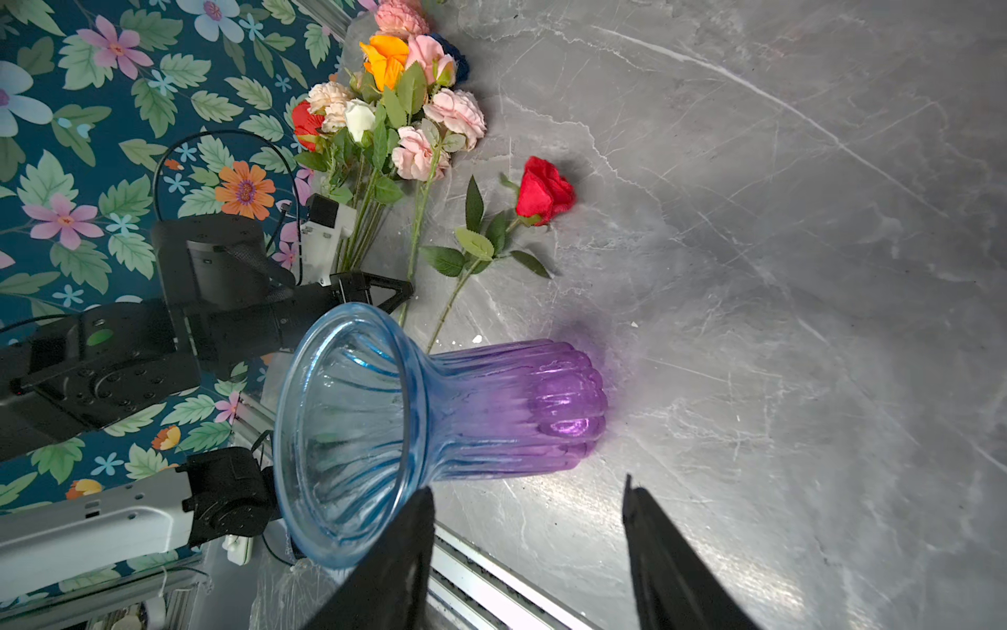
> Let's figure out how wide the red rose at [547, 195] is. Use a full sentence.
To fit around the red rose at [547, 195], the fingers should spread 50 mm.
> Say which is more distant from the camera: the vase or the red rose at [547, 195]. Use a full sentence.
Between the vase and the red rose at [547, 195], the more distant from the lens is the red rose.
